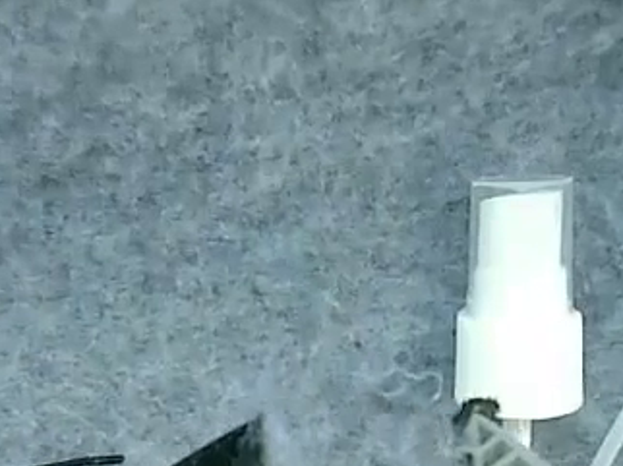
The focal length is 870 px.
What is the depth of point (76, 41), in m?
0.17
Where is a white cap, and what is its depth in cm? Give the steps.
Position in the image: (519, 325)
Edges: (469, 299), (571, 299)
Span in the image = 571 - 469 = 102 px
Actual span ≈ 1.8 cm
Distance from the camera = focal length × actual span / span in the image = 870 × 1.8 / 102 = 15.4 cm
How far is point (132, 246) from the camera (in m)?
0.17
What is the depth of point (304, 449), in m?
0.18
